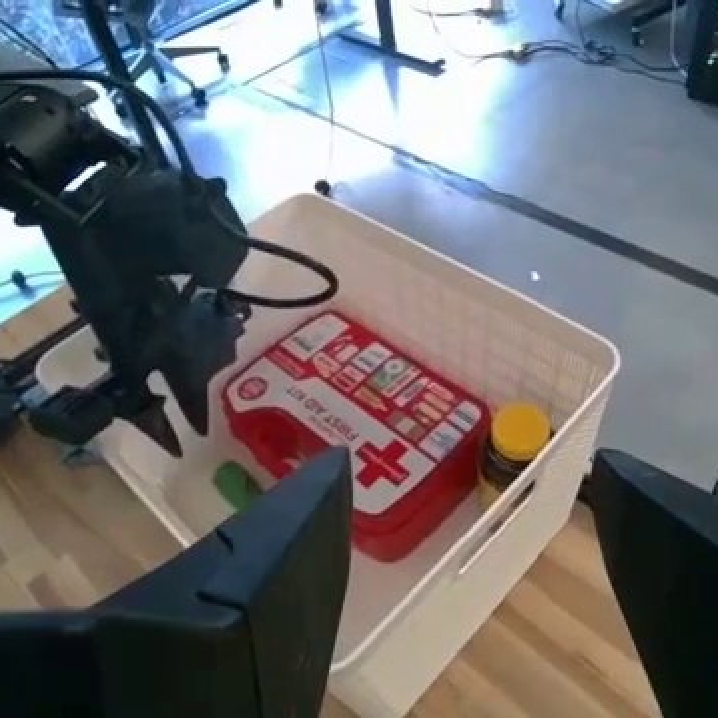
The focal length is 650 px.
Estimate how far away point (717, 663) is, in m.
0.07
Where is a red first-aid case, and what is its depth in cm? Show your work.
Position in the image: (336, 389)
Edges: (271, 348), (455, 505)
Apparent span = √((455 − 271)² + (505 − 348)²) = 242 px
True span ≈ 24.3 cm
Distance from the camera = focal length × true span ÷ apparent span = 650 × 24.3 ÷ 242 = 65.3 cm
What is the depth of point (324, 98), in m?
3.06
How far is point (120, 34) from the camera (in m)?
3.06
